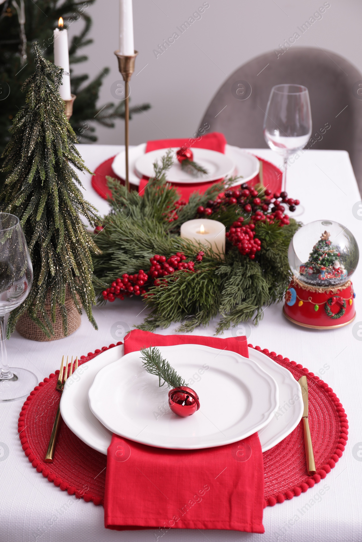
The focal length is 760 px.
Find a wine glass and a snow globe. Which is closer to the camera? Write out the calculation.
Wine glass: at (288, 121), depth ≈ 132.7 cm
Snow globe: at (322, 275), depth ≈ 100.9 cm
Depths: 100.9 < 132.7
Answer: snow globe
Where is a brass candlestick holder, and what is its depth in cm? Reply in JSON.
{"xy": [126, 76], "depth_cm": 121.4}
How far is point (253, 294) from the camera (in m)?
1.05
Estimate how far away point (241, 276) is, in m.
1.05
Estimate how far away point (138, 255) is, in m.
1.08
